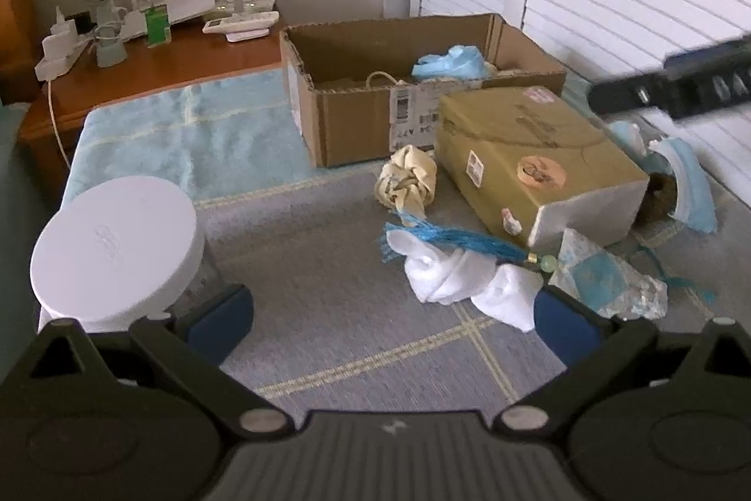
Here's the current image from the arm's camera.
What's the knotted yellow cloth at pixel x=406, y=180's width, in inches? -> 1.5 in
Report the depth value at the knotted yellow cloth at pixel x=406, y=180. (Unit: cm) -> 30.2 cm
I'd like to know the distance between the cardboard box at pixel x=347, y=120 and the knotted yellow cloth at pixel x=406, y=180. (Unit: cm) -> 6.3 cm
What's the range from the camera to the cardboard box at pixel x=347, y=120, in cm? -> 31.9 cm
